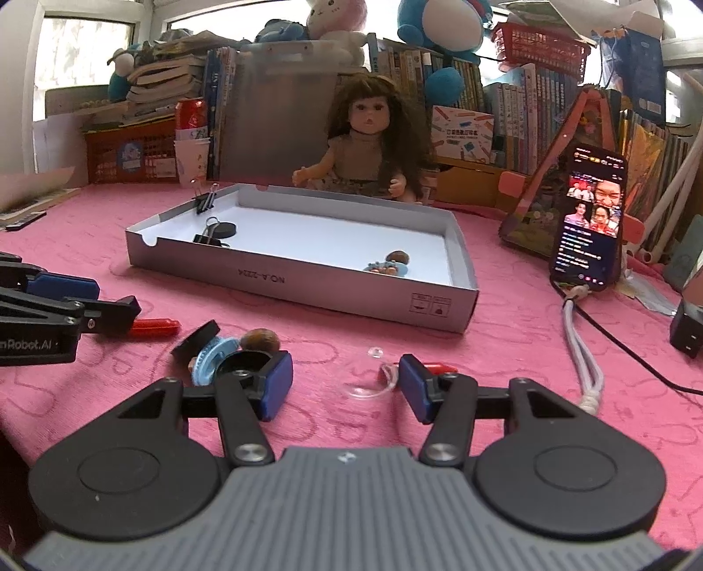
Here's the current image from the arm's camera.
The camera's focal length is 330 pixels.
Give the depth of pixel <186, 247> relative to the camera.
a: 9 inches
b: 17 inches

a

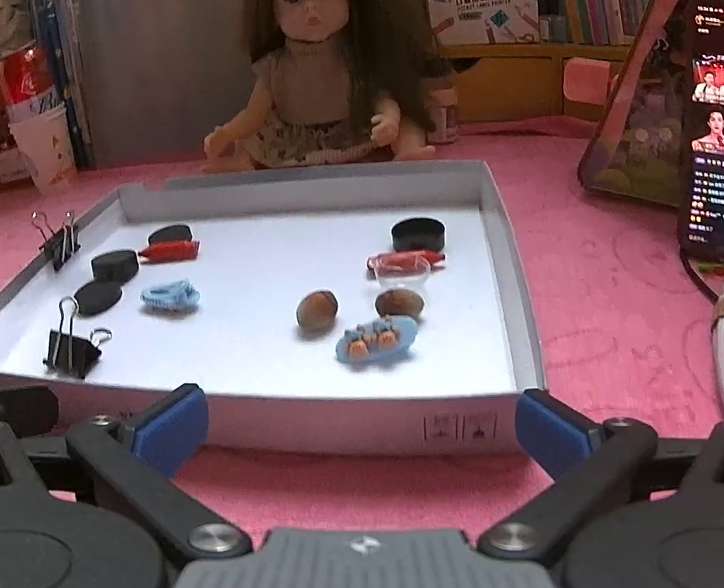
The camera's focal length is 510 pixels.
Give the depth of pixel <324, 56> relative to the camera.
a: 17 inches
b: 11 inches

a

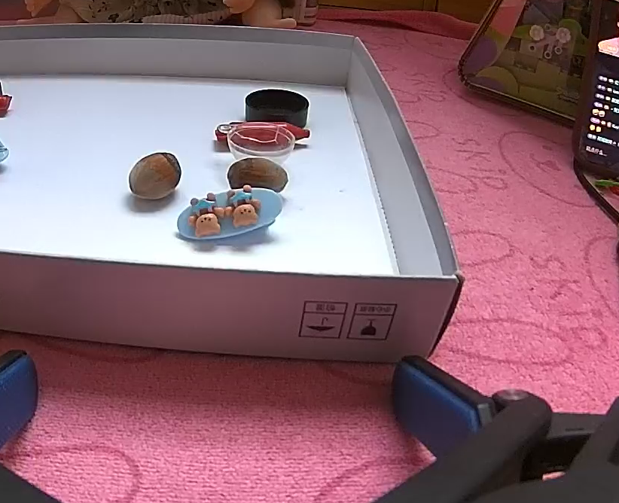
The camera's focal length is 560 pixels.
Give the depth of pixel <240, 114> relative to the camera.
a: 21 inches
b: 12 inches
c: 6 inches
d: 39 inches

b

